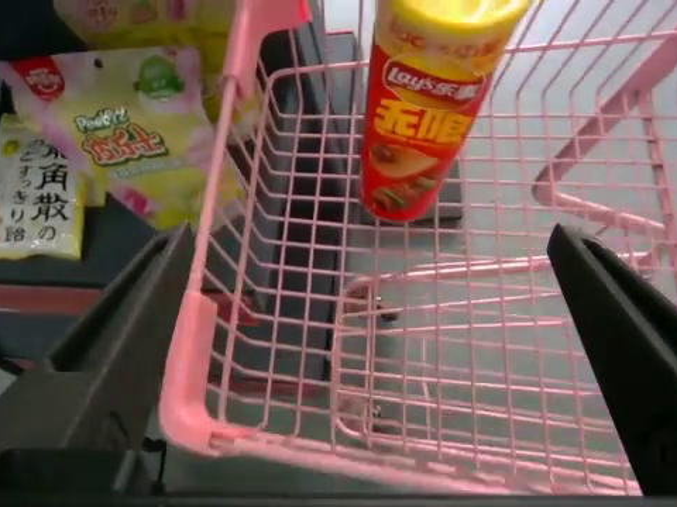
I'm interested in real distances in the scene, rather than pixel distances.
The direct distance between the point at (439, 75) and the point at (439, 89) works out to 0.5 inches.
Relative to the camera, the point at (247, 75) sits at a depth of 12.4 inches.
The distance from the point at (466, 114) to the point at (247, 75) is 6.0 inches.
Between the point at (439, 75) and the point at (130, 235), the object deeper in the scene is the point at (130, 235).
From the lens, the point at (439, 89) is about 9.3 inches away.
